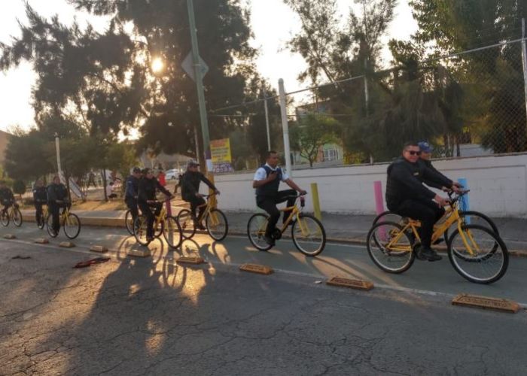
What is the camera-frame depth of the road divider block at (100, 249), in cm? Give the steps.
Opposite edges: (89, 248), (108, 250)
Real span across the line of sight ≈ 40.1 cm
Apparent span = sqrt((108 - 89)^2 + (250 - 248)^2) = 19 px
Focal length ≈ 460 px
Depth = focal length * real span / apparent span = 460 * 40.1 / 19 = 970.8 cm
